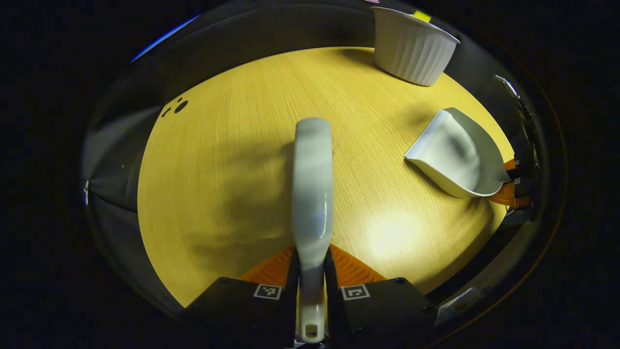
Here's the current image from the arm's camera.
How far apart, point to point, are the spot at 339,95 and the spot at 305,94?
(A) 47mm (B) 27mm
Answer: (A)
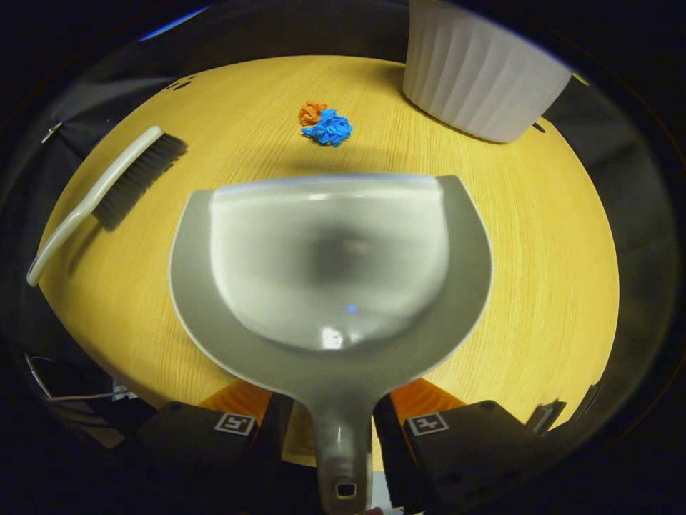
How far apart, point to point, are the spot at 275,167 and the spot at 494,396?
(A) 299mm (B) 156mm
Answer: (A)
